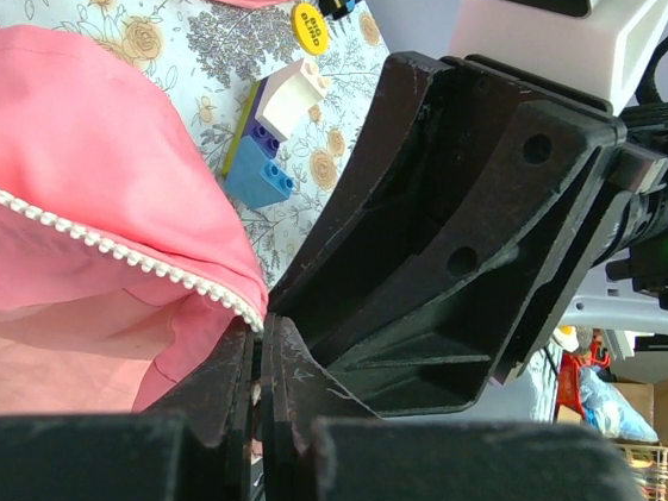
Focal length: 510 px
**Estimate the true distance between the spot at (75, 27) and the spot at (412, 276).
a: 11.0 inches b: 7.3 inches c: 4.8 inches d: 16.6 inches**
a

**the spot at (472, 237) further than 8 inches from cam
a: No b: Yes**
a

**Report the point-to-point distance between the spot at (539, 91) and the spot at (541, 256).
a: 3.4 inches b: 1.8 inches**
b

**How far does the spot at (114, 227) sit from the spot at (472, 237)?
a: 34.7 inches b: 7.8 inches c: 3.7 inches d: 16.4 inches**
c

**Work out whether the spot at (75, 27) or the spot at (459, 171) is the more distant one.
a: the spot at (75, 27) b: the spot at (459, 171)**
a

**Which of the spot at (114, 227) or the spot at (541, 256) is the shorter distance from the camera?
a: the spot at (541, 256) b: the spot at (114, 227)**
b

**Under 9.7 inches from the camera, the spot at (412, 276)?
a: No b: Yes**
b

